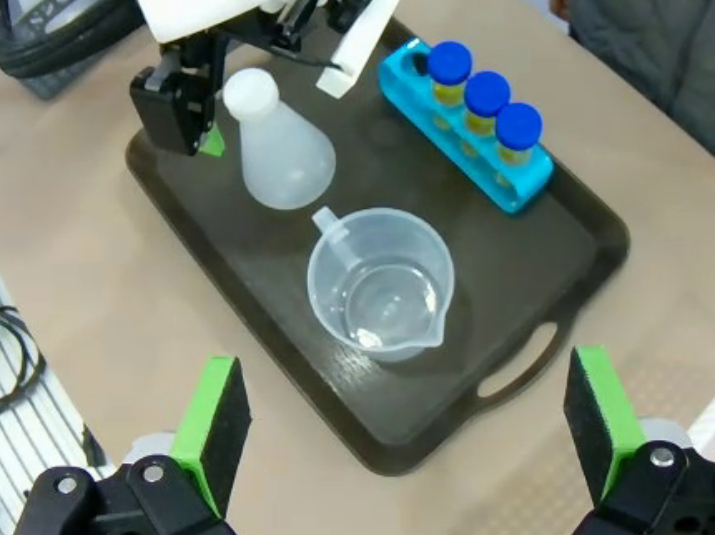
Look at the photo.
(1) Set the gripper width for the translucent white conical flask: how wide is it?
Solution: 6.1 cm
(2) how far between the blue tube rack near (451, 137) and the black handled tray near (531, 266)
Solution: 13.0 cm
